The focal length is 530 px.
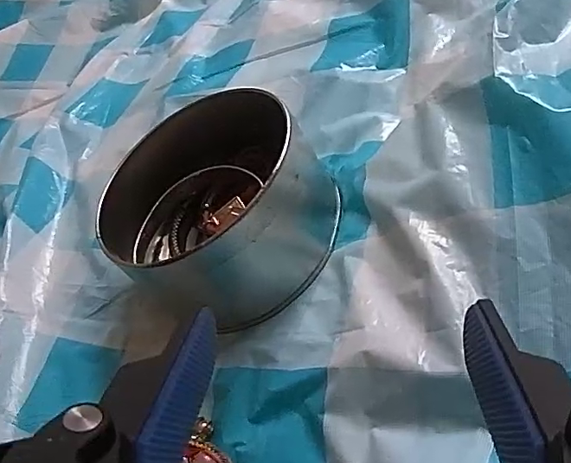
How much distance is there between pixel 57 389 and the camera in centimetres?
24.3

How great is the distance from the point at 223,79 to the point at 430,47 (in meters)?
0.14

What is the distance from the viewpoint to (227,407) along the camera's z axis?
19.8 centimetres

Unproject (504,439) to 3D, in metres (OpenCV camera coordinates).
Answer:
(0.039, 0.039, 0.086)

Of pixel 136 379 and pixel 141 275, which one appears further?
pixel 141 275

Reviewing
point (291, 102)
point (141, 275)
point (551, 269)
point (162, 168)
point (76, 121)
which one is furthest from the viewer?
point (76, 121)

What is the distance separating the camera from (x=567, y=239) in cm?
14.9

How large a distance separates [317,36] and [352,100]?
0.07m

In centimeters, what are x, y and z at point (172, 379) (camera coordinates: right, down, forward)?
(-2.2, 2.8, 9.7)

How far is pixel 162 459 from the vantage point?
0.08 meters

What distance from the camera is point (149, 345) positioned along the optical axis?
0.775 feet

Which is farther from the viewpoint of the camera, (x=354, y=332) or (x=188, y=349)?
(x=354, y=332)

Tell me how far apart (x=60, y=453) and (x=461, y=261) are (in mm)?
136

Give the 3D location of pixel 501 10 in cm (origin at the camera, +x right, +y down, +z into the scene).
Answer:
(9.5, -9.8, 20.9)

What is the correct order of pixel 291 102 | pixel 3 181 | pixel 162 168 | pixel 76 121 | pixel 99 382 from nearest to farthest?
pixel 99 382
pixel 162 168
pixel 291 102
pixel 76 121
pixel 3 181

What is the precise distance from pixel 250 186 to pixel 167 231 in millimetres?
45

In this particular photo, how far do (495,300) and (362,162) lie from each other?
96mm

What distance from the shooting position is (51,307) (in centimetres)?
28.3

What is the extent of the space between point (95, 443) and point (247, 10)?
367 millimetres

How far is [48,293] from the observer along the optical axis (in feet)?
0.94

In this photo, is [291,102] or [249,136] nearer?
[249,136]

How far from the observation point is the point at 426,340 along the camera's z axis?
0.16 meters

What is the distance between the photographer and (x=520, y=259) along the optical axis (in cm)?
15.7
